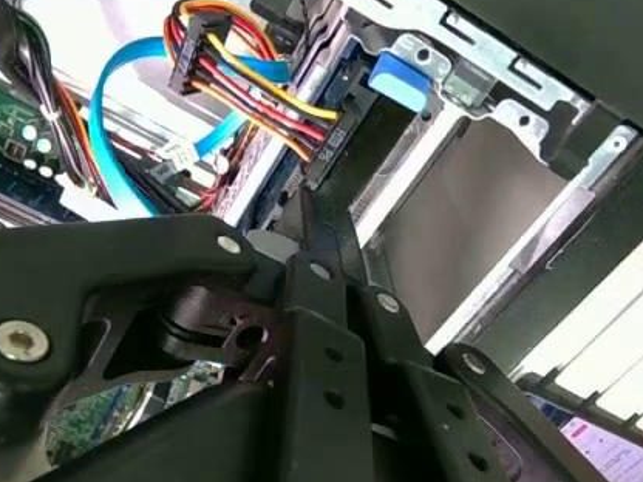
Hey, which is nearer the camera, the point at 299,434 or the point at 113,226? the point at 299,434
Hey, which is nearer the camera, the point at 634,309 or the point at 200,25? the point at 200,25
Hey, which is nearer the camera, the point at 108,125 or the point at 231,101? the point at 231,101
